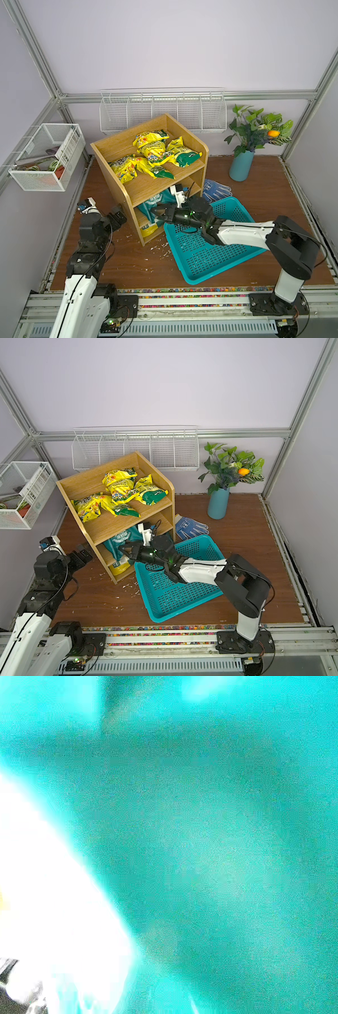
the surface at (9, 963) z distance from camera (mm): 193
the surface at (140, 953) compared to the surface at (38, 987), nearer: surface at (140, 953)
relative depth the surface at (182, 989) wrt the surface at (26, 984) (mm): -125
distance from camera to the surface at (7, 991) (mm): 189
